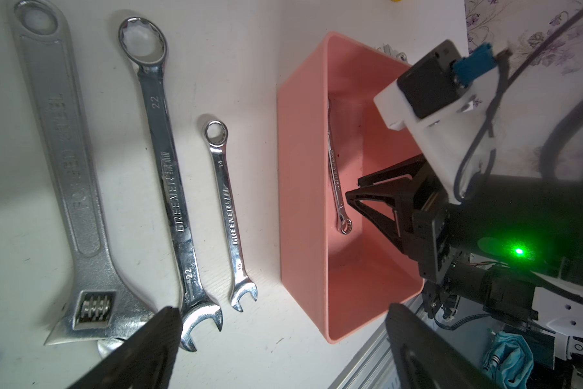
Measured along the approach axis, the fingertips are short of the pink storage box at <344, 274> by 0.142 m.
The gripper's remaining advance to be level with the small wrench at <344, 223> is 0.179 m.
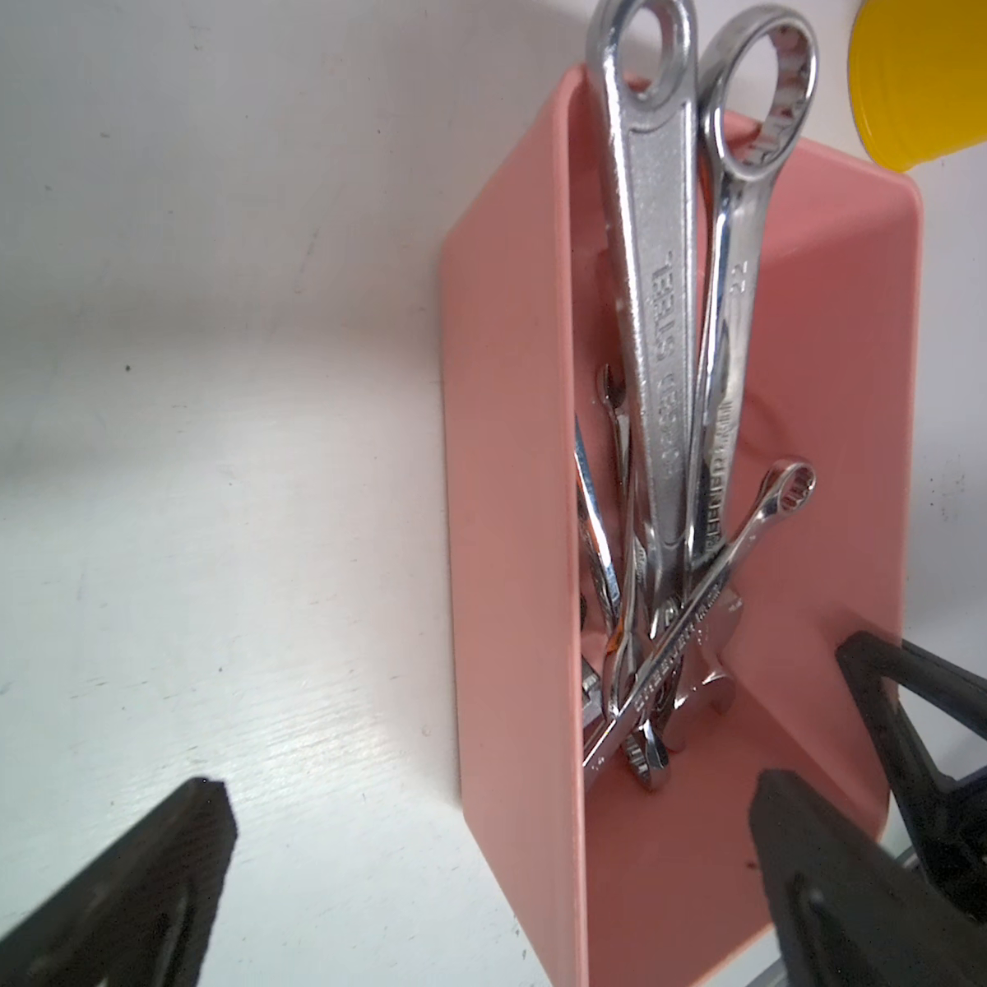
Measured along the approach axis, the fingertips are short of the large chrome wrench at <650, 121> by 0.096 m.
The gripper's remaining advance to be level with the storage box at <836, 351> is 0.158 m.
